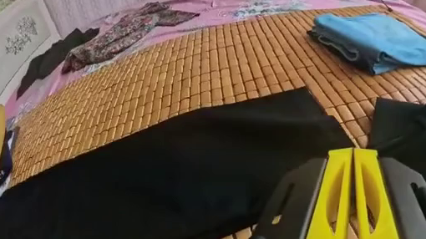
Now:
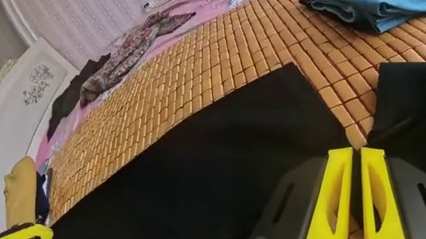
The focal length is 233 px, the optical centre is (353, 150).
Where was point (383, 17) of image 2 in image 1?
[379, 63]
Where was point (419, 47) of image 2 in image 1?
[404, 90]
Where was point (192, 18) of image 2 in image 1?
[196, 18]
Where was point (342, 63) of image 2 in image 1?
[344, 92]
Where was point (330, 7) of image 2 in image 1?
[336, 44]
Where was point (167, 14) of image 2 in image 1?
[168, 7]
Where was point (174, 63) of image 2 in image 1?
[177, 56]
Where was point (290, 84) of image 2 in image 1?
[300, 100]
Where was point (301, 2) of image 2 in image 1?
[309, 33]
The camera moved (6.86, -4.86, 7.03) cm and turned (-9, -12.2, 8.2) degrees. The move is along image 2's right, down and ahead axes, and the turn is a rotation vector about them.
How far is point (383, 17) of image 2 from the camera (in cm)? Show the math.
Same point in image 1: (379, 63)
Lens distortion: too large to triangulate
Depth by eye ≈ 35.1 cm
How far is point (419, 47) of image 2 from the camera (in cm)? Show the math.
Same point in image 1: (404, 90)
Lens distortion: too large to triangulate
Depth by eye ≈ 33.3 cm
